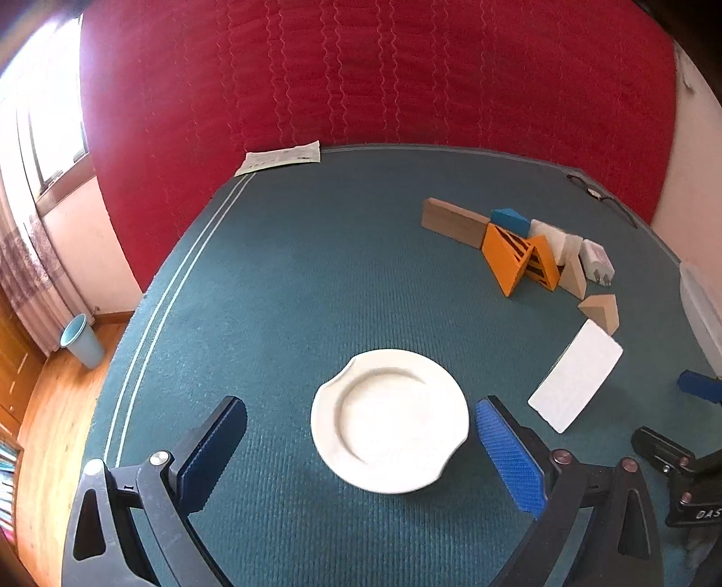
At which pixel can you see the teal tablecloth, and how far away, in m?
(293, 280), 0.208 m

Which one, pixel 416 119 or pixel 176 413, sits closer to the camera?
pixel 176 413

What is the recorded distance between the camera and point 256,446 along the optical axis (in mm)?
126

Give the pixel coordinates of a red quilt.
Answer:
[361,68]

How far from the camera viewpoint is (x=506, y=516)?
0.095m

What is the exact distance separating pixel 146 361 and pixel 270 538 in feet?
0.496

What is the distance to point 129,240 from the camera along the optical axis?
0.522 meters

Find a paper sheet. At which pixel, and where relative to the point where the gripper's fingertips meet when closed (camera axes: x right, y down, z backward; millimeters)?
(282, 158), offset (-135, -304, -275)

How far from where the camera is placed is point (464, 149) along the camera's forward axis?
18.03 inches

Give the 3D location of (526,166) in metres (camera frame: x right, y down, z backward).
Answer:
(0.320, -0.294, -0.417)

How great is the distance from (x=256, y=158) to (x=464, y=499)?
546 mm

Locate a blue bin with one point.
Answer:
(84, 341)

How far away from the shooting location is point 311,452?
12.5 centimetres

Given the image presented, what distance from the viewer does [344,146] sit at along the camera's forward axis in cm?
45.4

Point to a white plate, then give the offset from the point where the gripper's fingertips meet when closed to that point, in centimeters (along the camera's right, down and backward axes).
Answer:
[391,420], offset (1.3, 1.0, 1.6)

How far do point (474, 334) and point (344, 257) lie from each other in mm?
120

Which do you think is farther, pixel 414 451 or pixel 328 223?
pixel 328 223

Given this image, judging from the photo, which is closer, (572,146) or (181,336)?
(181,336)

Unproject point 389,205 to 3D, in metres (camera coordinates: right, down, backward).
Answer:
(0.029, -0.121, -0.285)

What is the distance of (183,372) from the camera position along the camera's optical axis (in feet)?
0.509

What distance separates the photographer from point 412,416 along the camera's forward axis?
4.54 inches

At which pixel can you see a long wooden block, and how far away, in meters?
(451, 221), 0.227 meters

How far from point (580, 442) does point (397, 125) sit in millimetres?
552
